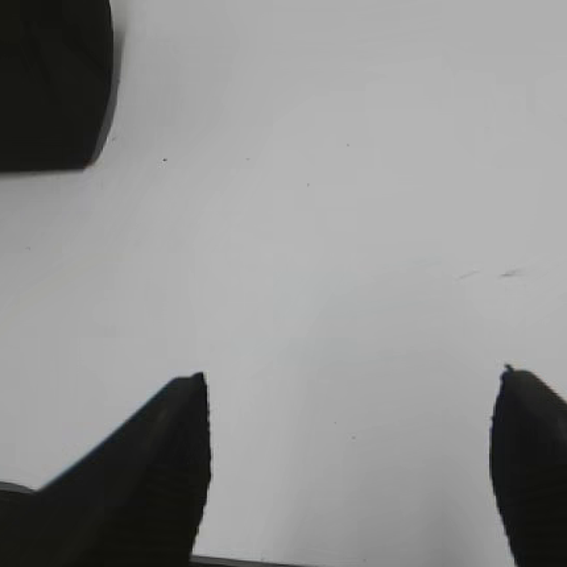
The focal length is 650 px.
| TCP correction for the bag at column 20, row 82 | Left by 19.3 cm, up by 2.6 cm. |
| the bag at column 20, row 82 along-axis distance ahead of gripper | 31.2 cm. |
